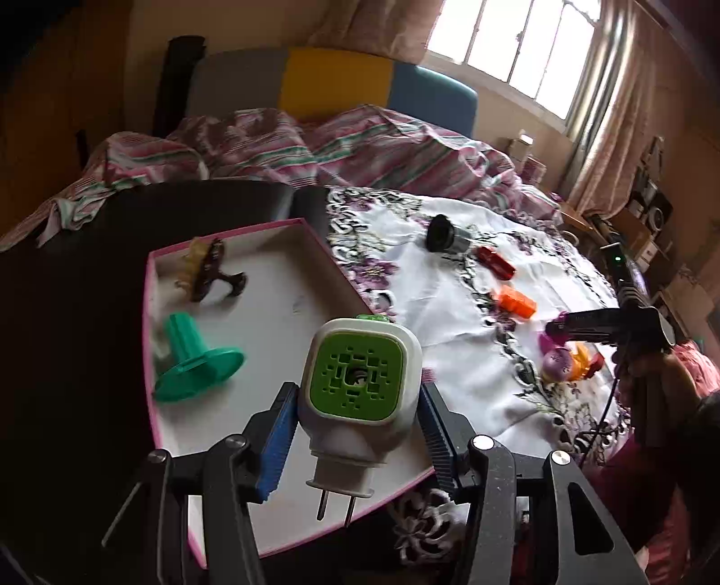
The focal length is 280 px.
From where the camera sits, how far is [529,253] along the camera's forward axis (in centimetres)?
50.9

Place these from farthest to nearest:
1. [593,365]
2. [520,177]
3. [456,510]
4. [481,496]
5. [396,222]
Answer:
[520,177] → [396,222] → [593,365] → [456,510] → [481,496]

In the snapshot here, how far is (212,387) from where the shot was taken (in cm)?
19.1

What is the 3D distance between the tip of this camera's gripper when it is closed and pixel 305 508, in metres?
0.101

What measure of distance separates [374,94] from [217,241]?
2.994 feet

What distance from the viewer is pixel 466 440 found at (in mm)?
76

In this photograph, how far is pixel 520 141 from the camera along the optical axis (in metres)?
0.899

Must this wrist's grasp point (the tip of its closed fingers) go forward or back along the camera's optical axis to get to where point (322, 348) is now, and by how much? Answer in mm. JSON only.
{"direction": "back", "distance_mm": 20}

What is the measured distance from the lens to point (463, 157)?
60.1 cm

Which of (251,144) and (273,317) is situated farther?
(251,144)

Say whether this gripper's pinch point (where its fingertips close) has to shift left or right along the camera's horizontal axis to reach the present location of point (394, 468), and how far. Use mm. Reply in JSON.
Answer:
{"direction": "right", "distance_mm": 27}

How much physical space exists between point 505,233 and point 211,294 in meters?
0.551

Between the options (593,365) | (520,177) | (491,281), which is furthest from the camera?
(520,177)

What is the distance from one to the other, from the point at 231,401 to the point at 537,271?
54.1 centimetres

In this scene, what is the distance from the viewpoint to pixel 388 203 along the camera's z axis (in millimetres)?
480

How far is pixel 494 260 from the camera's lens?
40.9 cm

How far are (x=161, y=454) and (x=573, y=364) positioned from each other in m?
0.399

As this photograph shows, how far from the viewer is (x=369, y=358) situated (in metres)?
0.107

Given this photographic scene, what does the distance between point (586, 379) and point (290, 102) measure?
1098 millimetres

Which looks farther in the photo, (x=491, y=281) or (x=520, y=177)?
(x=520, y=177)

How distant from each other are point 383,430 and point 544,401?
10.22 inches

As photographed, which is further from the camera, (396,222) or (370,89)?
(370,89)

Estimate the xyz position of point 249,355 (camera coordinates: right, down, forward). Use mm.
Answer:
(-90, 34, 219)

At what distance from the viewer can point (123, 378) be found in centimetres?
17.9

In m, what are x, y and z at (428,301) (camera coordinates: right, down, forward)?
(0.083, -0.016, 0.316)

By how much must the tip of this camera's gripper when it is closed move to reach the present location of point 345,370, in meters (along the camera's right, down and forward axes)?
(-0.004, -0.013, -0.024)

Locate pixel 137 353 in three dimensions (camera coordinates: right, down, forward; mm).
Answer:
(-207, 36, 198)
